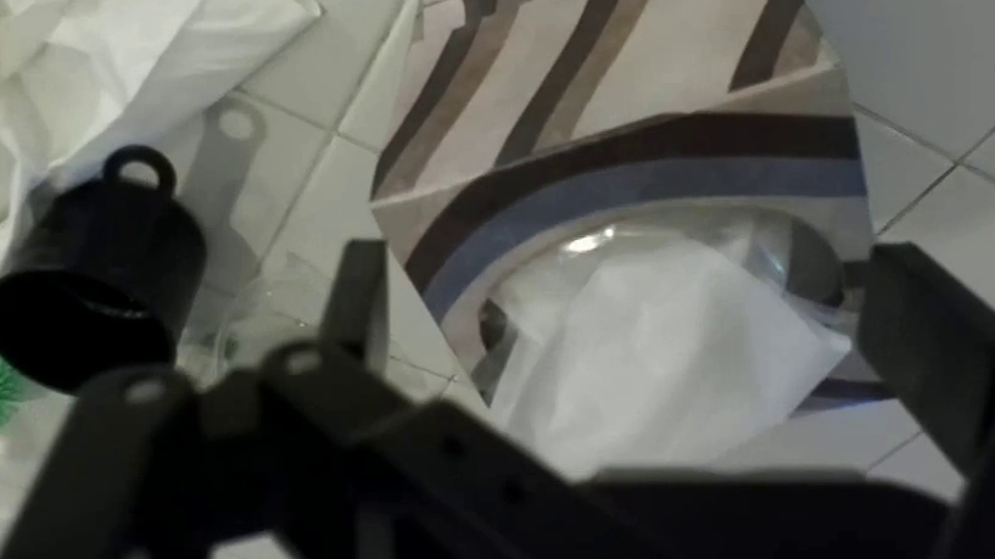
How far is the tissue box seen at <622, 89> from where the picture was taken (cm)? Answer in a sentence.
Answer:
Seen from the camera, the tissue box seen at <622, 89> lies at a depth of 20.7 cm.
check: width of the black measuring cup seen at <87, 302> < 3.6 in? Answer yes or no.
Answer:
Yes.
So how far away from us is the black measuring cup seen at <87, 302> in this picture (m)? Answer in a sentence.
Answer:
The camera is separated from the black measuring cup seen at <87, 302> by 0.408 m.
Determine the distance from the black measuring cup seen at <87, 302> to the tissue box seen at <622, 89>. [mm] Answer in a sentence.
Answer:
A string stretched from the black measuring cup seen at <87, 302> to the tissue box seen at <622, 89> would measure 300 mm.
